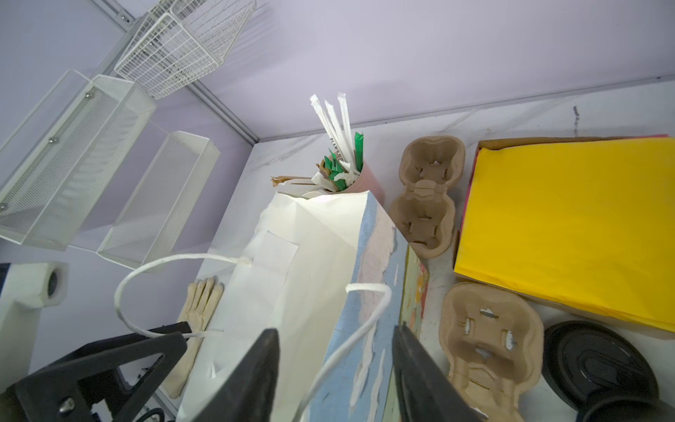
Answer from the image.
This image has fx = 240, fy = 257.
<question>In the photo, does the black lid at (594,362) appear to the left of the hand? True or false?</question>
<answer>False</answer>
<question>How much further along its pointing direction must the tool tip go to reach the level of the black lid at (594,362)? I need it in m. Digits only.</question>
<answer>0.089</answer>
